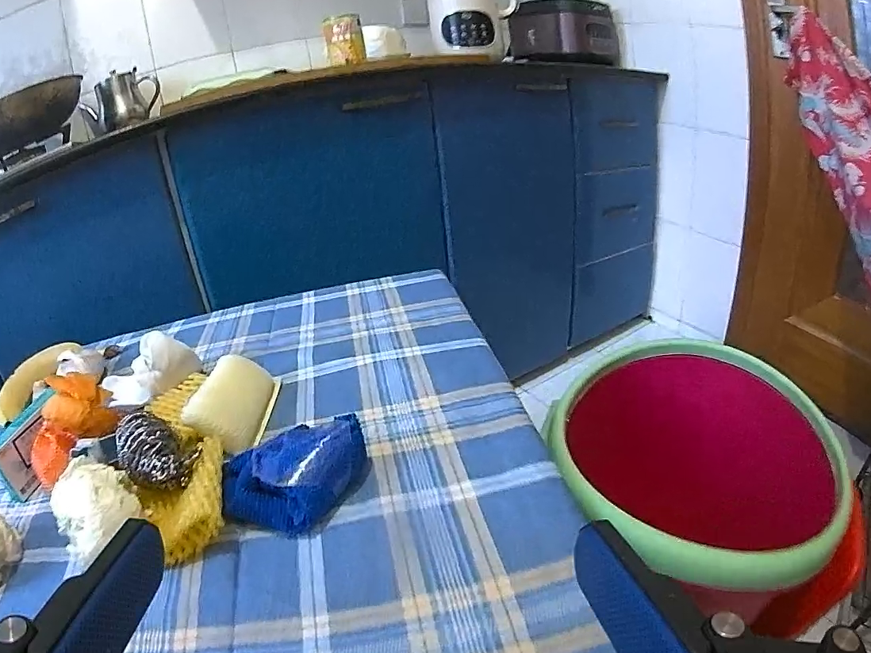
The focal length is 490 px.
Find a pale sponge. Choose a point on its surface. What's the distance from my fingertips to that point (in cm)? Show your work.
Where the fingertips would meet: pixel (377, 516), depth ≈ 12.9 cm
Pale sponge: pixel (228, 406), depth ≈ 31.6 cm
Ahead = object depth - fingertip depth = 31.6 - 12.9 = 18.7 cm
Right of the fingertips ≈ -9.8 cm
Down from the fingertips ≈ -2.0 cm
Straight-line distance = √(ahead² + right² + down²) = √(18.7² + (-9.8)² + (-2.0)²) = 21.2 cm
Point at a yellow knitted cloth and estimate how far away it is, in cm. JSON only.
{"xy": [189, 517], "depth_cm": 23.5}
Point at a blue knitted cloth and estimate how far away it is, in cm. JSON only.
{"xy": [286, 482], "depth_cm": 25.2}
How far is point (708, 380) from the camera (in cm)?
35.9
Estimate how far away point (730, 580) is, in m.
0.186
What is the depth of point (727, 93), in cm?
81.8
